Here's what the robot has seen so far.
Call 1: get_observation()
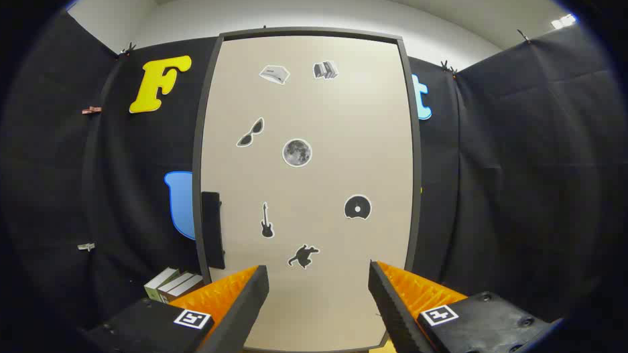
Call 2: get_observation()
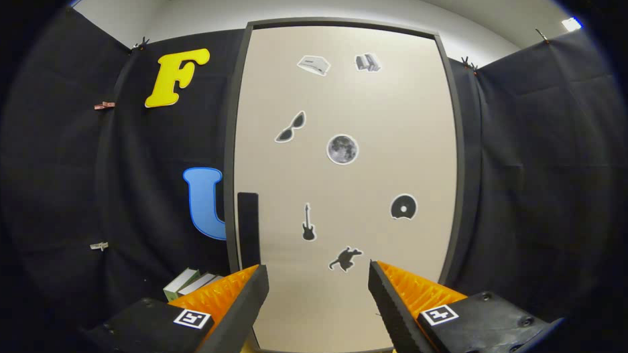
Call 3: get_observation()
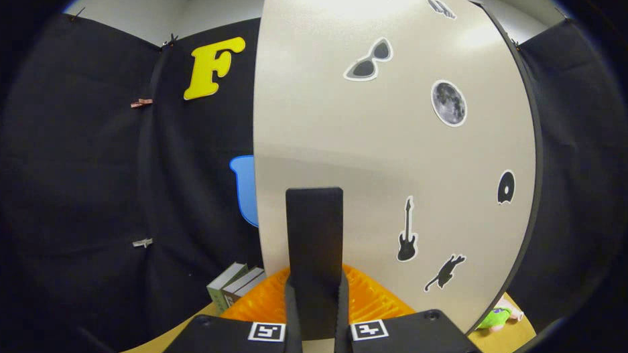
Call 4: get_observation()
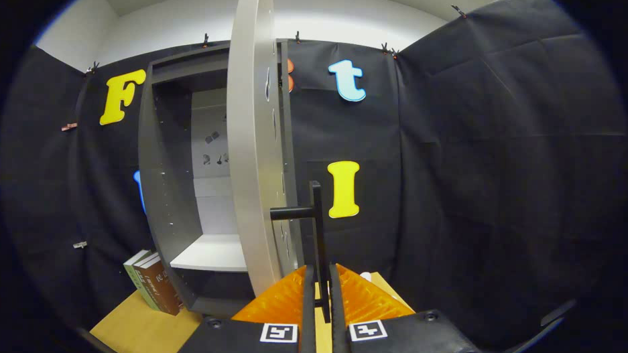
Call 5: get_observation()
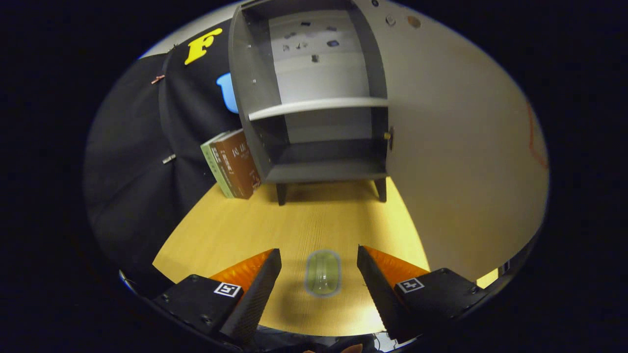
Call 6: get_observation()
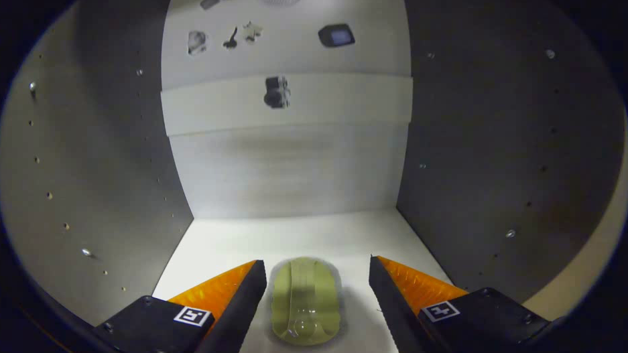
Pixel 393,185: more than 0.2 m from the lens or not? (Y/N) Y
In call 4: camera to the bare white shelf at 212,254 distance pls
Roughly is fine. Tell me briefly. Approximately 0.33 m.
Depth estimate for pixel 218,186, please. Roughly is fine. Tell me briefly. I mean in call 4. 0.44 m, roughly.
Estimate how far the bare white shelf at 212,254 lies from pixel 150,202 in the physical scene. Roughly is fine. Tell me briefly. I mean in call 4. Around 0.15 m, point to point.
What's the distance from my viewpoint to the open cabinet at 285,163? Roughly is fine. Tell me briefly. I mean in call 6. 0.29 m from the camera.
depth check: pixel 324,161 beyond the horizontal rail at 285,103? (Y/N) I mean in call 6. Y
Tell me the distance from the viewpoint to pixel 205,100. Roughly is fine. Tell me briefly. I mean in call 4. That's 0.43 m.
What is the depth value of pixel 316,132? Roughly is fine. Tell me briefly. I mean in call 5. Its depth is about 0.37 m.
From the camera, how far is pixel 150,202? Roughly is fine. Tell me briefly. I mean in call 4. It's about 0.27 m away.
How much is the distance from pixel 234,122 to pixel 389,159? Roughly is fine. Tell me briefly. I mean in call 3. approx 0.62 m
